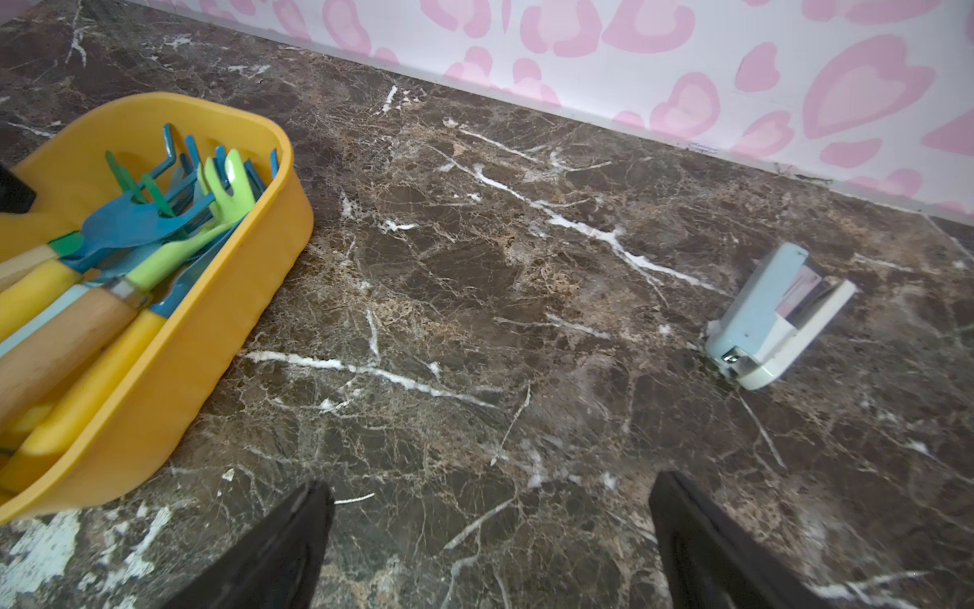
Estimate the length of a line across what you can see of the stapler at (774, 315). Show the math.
Physical span ≈ 9.4 cm
Edge pixels: (724, 373), (813, 271)
Span in the image = √((813 − 724)² + (373 − 271)²) = 135 px
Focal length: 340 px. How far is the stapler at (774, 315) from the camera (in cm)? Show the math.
Depth = focal length × physical span / span in the image = 340 × 9.4 / 135 = 23.7 cm
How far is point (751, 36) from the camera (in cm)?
27.7
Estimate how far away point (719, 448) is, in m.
0.21
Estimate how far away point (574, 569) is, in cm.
18.5
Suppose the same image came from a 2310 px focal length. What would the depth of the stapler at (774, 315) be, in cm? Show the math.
Depth = focal length × physical span / span in the image = 2310 × 9.4 / 135 = 160.8 cm
